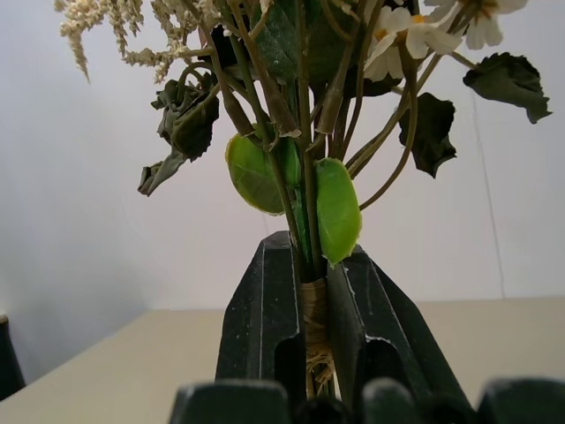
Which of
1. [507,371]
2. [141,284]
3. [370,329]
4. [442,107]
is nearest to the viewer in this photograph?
[370,329]

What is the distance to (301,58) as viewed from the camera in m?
0.078

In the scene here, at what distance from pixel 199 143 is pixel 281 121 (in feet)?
0.123

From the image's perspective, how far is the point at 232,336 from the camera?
0.063m

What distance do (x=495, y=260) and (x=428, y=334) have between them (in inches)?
22.32

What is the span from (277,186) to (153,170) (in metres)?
0.052

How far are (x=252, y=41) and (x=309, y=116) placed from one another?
0.021 meters

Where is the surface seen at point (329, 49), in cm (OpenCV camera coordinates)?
(1.2, -3.7, 7.9)

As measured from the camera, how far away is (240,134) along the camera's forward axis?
0.088 m

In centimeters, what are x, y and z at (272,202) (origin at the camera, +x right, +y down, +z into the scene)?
(-0.1, -0.2, 9.0)

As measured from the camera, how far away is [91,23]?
0.089m

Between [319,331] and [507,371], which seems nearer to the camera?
[319,331]

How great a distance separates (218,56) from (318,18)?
27 mm

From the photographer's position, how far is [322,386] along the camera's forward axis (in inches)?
3.52

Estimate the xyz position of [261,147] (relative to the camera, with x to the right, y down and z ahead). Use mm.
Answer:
(-4, -16, 87)

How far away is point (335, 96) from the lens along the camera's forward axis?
79 millimetres

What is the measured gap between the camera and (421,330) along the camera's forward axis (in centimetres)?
6.4

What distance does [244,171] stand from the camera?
3.62 inches

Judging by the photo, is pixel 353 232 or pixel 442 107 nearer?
pixel 353 232

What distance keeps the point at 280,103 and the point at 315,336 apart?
0.182 feet

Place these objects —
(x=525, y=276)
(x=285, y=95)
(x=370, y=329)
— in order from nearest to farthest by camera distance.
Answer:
(x=370, y=329) → (x=285, y=95) → (x=525, y=276)

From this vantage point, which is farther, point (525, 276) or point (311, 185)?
point (525, 276)

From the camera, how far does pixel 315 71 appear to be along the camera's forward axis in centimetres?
8.0
